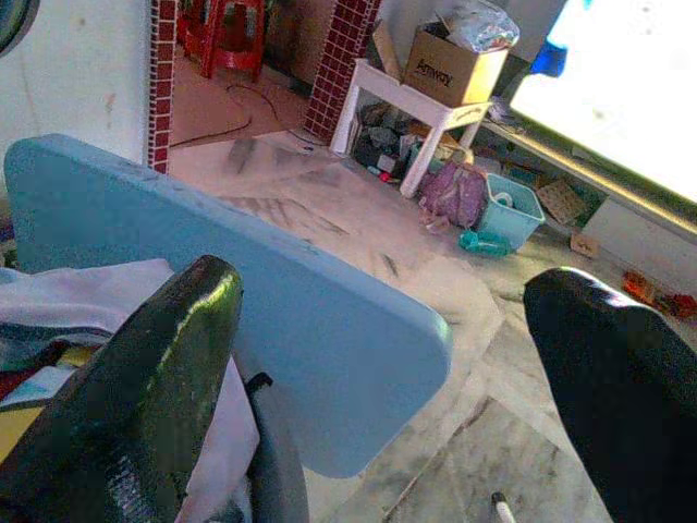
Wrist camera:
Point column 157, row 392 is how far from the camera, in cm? Maybe 6.2 cm.
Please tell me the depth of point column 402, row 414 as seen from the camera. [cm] I'd estimate 32.1 cm.
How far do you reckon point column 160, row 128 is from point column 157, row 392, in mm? Just about 1320 mm.
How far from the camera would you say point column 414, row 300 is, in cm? Point column 414, row 300 sits about 31.2 cm away.
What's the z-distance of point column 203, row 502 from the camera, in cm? It's 20.9 cm away.
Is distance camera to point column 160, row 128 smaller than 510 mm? No.
